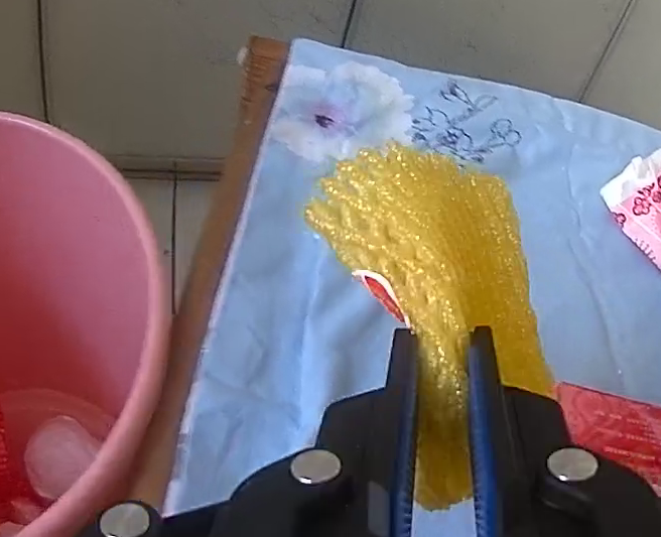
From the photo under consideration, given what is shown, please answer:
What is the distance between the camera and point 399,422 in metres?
0.091

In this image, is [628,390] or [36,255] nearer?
[628,390]

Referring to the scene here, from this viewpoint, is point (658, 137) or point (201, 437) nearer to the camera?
point (201, 437)

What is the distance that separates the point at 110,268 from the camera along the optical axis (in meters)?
0.281

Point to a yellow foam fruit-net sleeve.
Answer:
(439, 275)

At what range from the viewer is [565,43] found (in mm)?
802

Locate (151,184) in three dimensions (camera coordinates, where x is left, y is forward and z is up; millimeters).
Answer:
(270, 900, 118)

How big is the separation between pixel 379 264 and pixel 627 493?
74mm

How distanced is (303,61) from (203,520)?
0.310 metres

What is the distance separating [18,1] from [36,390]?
0.503 metres

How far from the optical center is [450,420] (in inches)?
4.76

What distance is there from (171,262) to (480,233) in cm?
74.2

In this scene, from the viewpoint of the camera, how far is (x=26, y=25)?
66.6 cm

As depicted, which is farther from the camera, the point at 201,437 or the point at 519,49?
the point at 519,49

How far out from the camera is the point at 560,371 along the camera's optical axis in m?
0.260

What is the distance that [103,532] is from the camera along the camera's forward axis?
7.2cm

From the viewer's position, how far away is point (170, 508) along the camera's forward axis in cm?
18.7

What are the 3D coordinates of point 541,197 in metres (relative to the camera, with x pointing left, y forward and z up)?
(-0.117, 0.330, 0.038)
